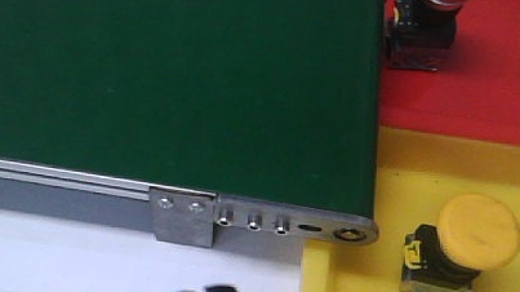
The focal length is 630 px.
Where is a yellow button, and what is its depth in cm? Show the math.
Pixel: (479, 231)
Endpoints: (479, 194), (479, 269)
Size in pixels = 269 - 194 = 75 px
True size ≈ 3.6 cm
Distance = focal length * true size / size in pixels = 630 * 3.6 / 75 = 30.2 cm
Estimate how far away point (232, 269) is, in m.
0.366
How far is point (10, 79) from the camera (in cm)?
33.8
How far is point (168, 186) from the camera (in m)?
0.313
